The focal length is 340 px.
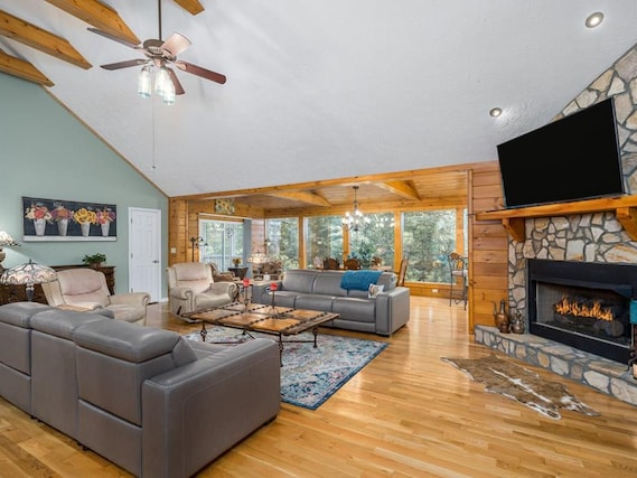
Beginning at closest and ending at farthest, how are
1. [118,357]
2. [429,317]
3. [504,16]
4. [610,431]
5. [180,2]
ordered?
[118,357]
[610,431]
[504,16]
[180,2]
[429,317]

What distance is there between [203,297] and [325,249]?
4948 millimetres

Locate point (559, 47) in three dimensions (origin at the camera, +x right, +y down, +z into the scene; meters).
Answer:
(2.15, -1.71, 2.97)

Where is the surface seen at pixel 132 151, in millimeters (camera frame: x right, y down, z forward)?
(-3644, -1714, 6623)

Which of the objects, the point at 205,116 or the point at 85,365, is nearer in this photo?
the point at 85,365

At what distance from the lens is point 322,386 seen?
3009 millimetres

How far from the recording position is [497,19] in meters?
2.84

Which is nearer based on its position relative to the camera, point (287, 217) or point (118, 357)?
point (118, 357)

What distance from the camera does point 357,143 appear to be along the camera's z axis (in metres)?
4.85

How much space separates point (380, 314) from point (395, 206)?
4604mm

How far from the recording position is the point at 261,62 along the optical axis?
3.91 meters

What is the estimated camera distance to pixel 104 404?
188 centimetres

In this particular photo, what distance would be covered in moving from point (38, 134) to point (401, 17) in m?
6.09

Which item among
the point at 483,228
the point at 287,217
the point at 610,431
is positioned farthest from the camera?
the point at 287,217

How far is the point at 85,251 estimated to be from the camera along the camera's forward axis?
21.0 ft

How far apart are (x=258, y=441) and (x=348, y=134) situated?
385 centimetres

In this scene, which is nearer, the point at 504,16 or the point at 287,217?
the point at 504,16

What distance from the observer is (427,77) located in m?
3.57

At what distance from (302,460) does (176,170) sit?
619 cm

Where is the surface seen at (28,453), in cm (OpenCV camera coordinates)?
(-179, 133, 209)

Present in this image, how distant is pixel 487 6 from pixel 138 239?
23.7ft

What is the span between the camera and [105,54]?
14.9 ft

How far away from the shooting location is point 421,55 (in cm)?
334
